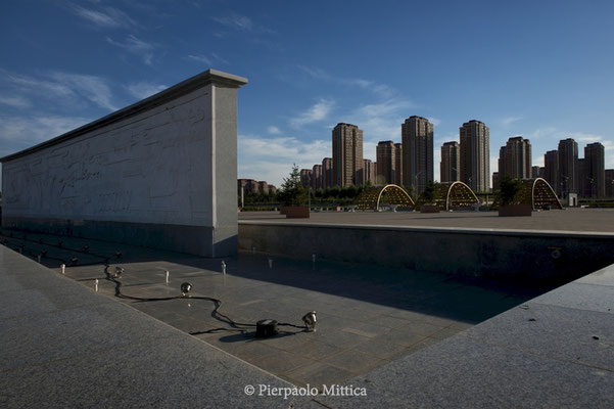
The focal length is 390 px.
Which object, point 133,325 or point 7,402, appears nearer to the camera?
point 7,402

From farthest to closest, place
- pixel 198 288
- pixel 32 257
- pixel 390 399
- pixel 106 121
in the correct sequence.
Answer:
pixel 106 121
pixel 32 257
pixel 198 288
pixel 390 399

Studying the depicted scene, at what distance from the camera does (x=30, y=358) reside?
106 inches

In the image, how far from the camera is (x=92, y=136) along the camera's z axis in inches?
783

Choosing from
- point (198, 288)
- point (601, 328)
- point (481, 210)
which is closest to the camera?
point (601, 328)

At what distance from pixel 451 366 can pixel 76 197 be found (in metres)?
23.9

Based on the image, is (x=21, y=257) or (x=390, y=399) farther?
(x=21, y=257)

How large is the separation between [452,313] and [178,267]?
301 inches

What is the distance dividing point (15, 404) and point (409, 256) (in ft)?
28.5

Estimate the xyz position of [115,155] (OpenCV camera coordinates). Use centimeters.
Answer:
(-882, -224, 1803)

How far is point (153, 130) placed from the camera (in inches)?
610

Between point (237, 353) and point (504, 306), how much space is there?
426cm

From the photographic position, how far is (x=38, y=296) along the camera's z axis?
4531mm

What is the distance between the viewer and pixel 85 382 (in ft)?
7.57

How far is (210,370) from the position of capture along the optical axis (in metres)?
2.45

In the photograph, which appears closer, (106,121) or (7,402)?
(7,402)

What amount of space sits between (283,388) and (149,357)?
3.48 feet

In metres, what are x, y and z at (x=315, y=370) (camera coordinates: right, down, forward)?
(0.08, 1.64, 3.85)

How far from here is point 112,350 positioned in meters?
2.81

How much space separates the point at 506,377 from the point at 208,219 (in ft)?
37.9

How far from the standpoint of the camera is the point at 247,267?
10.6 meters

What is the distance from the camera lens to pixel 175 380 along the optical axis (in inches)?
90.7

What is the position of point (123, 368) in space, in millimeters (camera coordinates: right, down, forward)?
(-1178, 1050, 2502)
